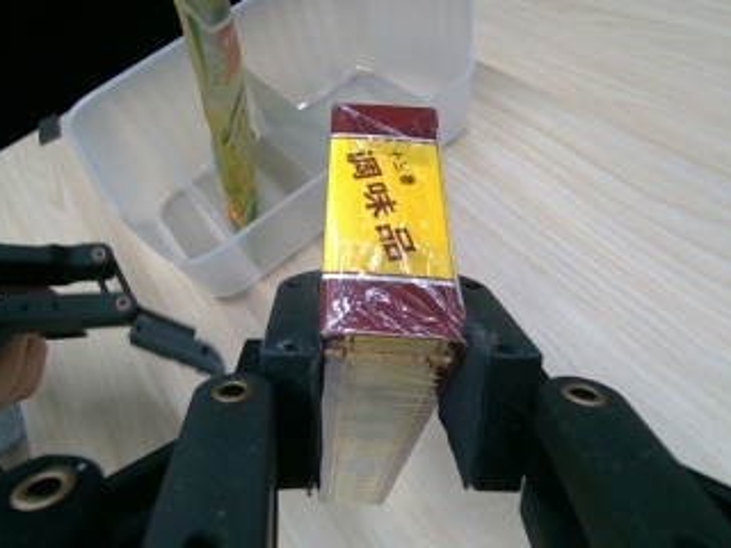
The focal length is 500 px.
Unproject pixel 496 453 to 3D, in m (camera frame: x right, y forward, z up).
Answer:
(0.020, 0.077, -0.027)

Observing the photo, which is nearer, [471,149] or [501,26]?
[471,149]

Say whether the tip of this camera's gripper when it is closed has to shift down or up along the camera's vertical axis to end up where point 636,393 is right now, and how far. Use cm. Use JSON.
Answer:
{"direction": "down", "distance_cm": 4.7}

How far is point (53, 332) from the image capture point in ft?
0.603

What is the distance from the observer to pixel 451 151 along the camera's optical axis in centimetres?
34.2

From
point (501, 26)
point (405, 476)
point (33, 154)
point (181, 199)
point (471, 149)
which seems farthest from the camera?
point (33, 154)

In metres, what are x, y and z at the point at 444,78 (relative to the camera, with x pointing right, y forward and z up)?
(0.055, 0.354, 0.138)

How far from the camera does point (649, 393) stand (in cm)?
22.8

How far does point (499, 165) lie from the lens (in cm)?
32.5

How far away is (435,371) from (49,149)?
50.6cm

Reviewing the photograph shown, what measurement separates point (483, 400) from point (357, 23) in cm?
37.5

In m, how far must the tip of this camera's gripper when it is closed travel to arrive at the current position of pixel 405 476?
0.143

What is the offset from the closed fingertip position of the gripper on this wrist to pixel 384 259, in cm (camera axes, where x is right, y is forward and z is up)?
(0.3, -2.9, 0.9)

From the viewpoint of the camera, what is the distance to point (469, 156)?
0.335 metres

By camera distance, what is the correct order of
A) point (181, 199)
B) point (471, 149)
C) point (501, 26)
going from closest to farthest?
1. point (471, 149)
2. point (181, 199)
3. point (501, 26)

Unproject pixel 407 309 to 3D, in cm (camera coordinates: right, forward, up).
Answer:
(0.6, 7.9, -0.6)

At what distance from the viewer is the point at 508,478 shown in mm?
78

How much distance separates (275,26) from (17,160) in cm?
29.9

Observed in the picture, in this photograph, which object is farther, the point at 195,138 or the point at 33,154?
the point at 33,154

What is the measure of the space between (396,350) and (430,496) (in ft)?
0.547

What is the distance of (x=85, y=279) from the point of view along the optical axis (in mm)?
190

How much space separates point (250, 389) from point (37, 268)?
0.156 meters

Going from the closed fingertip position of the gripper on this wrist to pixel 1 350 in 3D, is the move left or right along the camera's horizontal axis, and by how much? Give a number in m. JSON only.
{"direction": "left", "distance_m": 0.150}

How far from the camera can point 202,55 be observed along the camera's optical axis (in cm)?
21.1

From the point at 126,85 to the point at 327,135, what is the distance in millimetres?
144

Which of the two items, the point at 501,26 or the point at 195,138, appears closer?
the point at 195,138

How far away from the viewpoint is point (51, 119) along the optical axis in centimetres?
48.5
